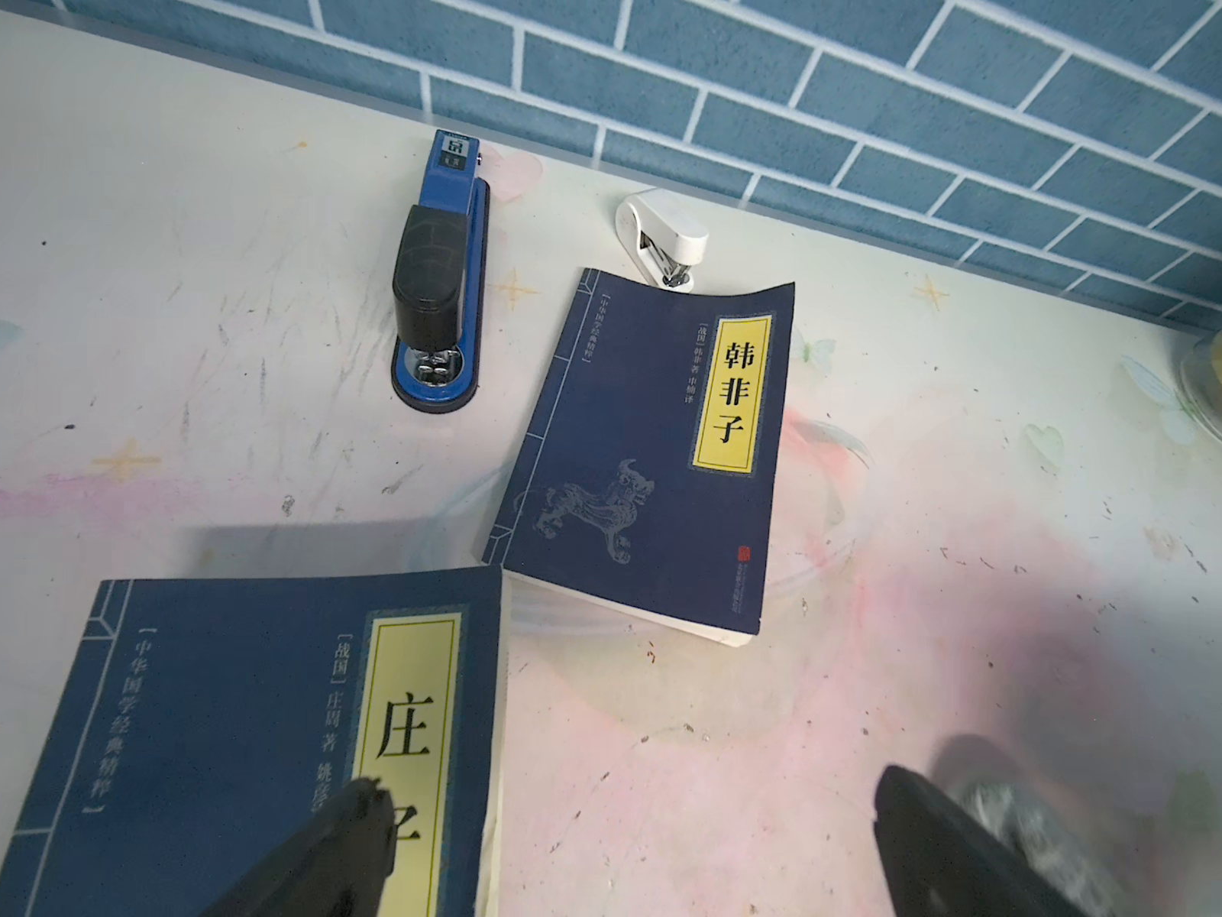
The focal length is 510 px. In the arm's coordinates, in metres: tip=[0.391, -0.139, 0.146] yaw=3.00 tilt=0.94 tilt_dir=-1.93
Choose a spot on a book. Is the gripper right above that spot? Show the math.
Book: at (636, 504)
Going straight down, the gripper lands at: (541, 764)
Gap right in the image ~ 0.037 m
Gap up in the image ~ 0.106 m
Image right, in the arm's axes = (cos(yaw), sin(yaw)) = (cos(3.00), sin(3.00)) = (-0.990, 0.141)
Image up, in the arm's axes = (-sin(yaw), cos(yaw)) = (-0.141, -0.990)
Move = gap right * image right + gap up * image up = 0.037 * (-0.990, 0.141) + 0.106 * (-0.141, -0.990) = (-0.052, -0.100) m
Target = tip + move = (0.391, -0.139) + (-0.052, -0.100) = (0.339, -0.239) m
Length of the move = sqrt((-0.052)**2 + (-0.100)**2) = 0.113 m
Lined up (within 0.02 m)? 0.113 >= 0.02, so no
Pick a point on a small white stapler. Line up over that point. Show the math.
Small white stapler: at (661, 237)
Going straight down, the gripper lands at: (541, 764)
Gap right in the image ~ 0.047 m
Gap up in the image ~ 0.260 m
Image right, in the arm's axes = (cos(yaw), sin(yaw)) = (cos(3.00), sin(3.00)) = (-0.990, 0.141)
Image up, in the arm's axes = (-sin(yaw), cos(yaw)) = (-0.141, -0.990)
Move = gap right * image right + gap up * image up = 0.047 * (-0.990, 0.141) + 0.260 * (-0.141, -0.990) = (-0.083, -0.251) m
Target = tip + move = (0.391, -0.139) + (-0.083, -0.251) = (0.308, -0.390) m
Length of the move = sqrt((-0.083)**2 + (-0.251)**2) = 0.264 m
Lined up before the move (within 0.02 m)? 0.264 >= 0.02, so no
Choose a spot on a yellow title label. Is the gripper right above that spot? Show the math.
Yellow title label: at (743, 335)
Going straight down, the gripper lands at: (541, 764)
Gap right in the image ~ 0.094 m
Gap up in the image ~ 0.200 m
Image right, in the arm's axes = (cos(yaw), sin(yaw)) = (cos(3.00), sin(3.00)) = (-0.990, 0.141)
Image up, in the arm's axes = (-sin(yaw), cos(yaw)) = (-0.141, -0.990)
Move = gap right * image right + gap up * image up = 0.094 * (-0.990, 0.141) + 0.200 * (-0.141, -0.990) = (-0.121, -0.185) m
Target = tip + move = (0.391, -0.139) + (-0.121, -0.185) = (0.270, -0.324) m
Length of the move = sqrt((-0.121)**2 + (-0.185)**2) = 0.221 m
Lined up (within 0.02 m)? 0.221 >= 0.02, so no
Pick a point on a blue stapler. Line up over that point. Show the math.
Blue stapler: at (443, 243)
Going straight down, the gripper lands at: (541, 764)
Gap right in the image ~ -0.065 m
Gap up in the image ~ 0.194 m
Image right, in the arm's axes = (cos(yaw), sin(yaw)) = (cos(3.00), sin(3.00)) = (-0.990, 0.141)
Image up, in the arm's axes = (-sin(yaw), cos(yaw)) = (-0.141, -0.990)
Move = gap right * image right + gap up * image up = -0.065 * (-0.990, 0.141) + 0.194 * (-0.141, -0.990) = (0.037, -0.201) m
Target = tip + move = (0.391, -0.139) + (0.037, -0.201) = (0.428, -0.340) m
Length of the move = sqrt(0.037**2 + (-0.201)**2) = 0.204 m
Lined up before the move (within 0.02 m)? 0.204 >= 0.02, so no
